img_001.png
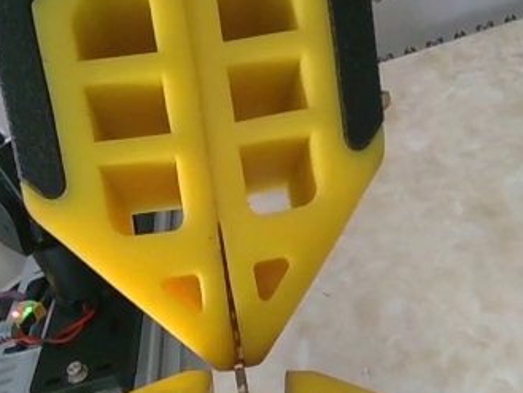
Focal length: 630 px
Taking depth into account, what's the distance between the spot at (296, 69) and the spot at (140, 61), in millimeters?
21
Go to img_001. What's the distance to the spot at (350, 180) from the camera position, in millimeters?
88
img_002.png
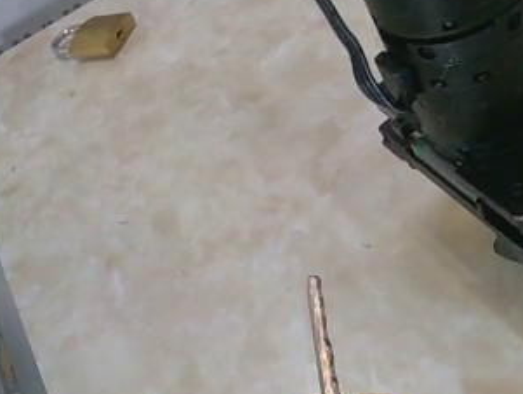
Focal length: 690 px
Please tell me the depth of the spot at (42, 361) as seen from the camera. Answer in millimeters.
384
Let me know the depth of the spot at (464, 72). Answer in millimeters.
207
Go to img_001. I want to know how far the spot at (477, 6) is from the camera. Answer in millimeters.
704
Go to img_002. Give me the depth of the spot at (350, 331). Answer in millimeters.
323
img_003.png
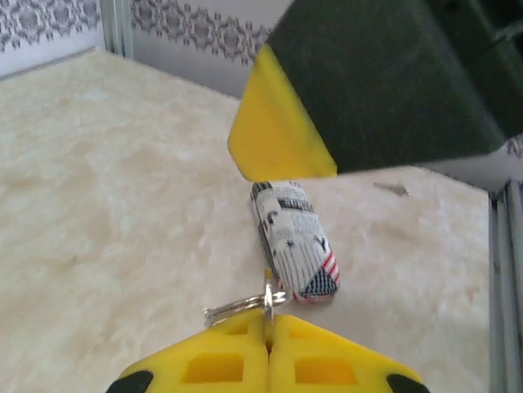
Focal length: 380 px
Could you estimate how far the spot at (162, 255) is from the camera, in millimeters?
357
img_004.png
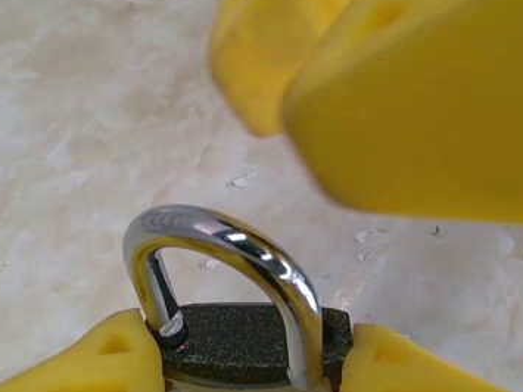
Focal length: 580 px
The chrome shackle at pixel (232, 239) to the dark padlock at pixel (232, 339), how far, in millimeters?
15
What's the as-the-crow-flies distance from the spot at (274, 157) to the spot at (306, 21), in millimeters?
259
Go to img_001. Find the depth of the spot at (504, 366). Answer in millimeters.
321
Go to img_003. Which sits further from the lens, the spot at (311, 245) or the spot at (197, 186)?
spot at (197, 186)
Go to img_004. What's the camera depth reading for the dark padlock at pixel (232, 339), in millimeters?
90
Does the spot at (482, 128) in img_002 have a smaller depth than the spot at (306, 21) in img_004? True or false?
false
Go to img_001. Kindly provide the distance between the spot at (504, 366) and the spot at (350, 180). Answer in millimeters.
272
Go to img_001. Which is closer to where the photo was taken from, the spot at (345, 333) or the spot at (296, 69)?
spot at (296, 69)
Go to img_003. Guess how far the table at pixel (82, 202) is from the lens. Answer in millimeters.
393
